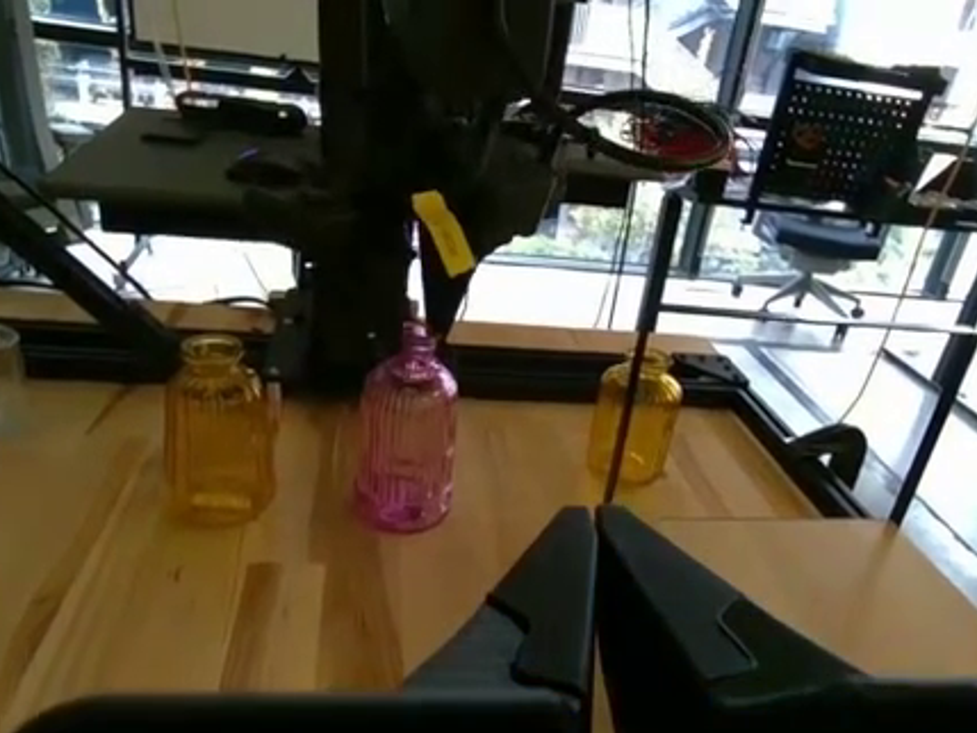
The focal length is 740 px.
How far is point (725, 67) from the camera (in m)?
3.246
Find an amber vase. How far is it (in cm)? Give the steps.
Location: (222, 413)
Opposite edges: (217, 525), (224, 338)
Size in pixels = sqrt((224 - 217)^2 + (525 - 338)^2) = 187 px
True size: about 11.5 cm
Depth = focal length * true size / size in pixels = 740 * 11.5 / 187 = 45.5 cm
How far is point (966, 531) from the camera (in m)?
2.281
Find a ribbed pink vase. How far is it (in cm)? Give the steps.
Location: (408, 399)
Opposite edges: (401, 532), (412, 325)
Size in pixels = sqrt((412 - 401)^2 + (532 - 325)^2) = 207 px
True size: about 13.4 cm
Depth = focal length * true size / size in pixels = 740 * 13.4 / 207 = 47.9 cm
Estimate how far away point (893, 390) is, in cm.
317.1
